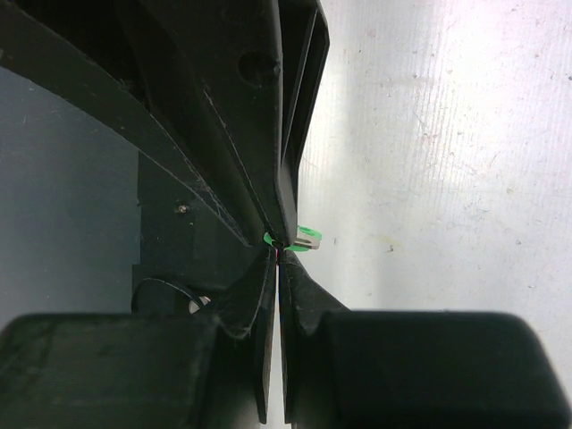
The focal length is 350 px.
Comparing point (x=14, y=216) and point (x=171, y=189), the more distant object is point (x=14, y=216).
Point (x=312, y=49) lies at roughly 12.2 centimeters from the camera.
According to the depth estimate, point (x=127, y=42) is 7.1 centimeters from the camera.
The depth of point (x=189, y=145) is 9.4 centimeters.
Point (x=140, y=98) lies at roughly 8.0 centimeters from the camera.
